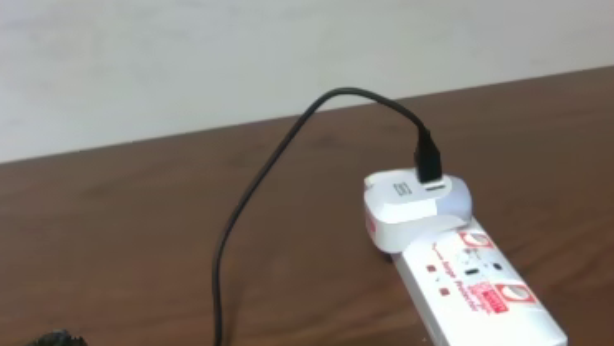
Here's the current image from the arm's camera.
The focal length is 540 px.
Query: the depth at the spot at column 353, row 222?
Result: About 16.8 in.
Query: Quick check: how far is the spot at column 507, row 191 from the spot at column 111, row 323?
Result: About 12.6 in.
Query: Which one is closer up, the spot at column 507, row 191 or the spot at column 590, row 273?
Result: The spot at column 590, row 273.
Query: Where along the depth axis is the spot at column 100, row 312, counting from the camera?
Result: About 14.8 in.
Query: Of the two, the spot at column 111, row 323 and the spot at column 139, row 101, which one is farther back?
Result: The spot at column 139, row 101.
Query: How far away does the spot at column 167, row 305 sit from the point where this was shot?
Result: About 14.6 in.
